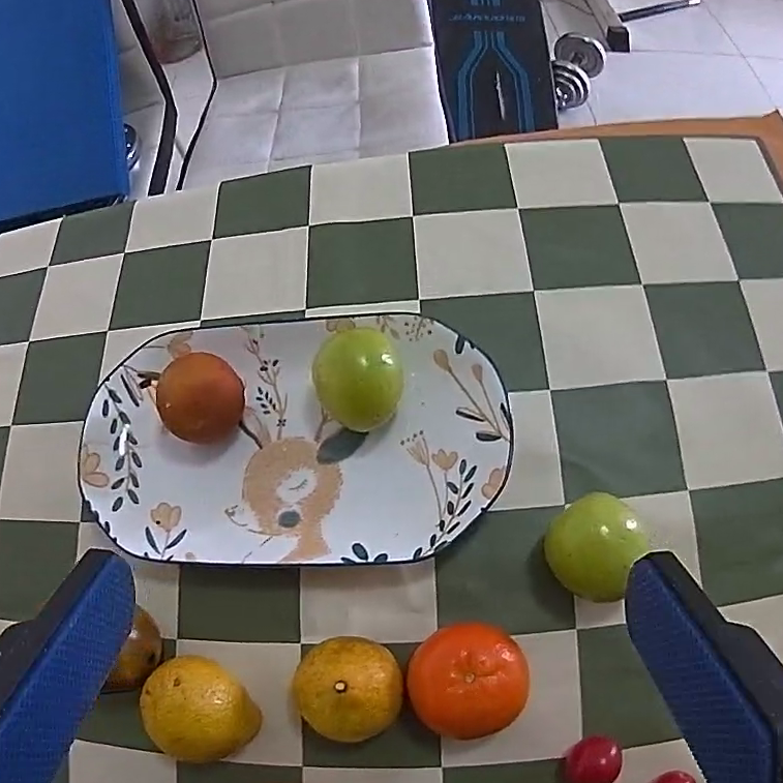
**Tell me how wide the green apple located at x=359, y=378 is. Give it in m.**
0.052 metres.

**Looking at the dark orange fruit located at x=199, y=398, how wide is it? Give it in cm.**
5.8 centimetres.

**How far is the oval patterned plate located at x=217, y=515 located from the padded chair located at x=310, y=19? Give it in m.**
0.901 metres.

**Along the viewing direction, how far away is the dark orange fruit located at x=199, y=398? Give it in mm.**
360 millimetres.

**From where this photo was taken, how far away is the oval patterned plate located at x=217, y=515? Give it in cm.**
37.6 centimetres.

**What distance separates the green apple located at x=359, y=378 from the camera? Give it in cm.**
35.5 centimetres.

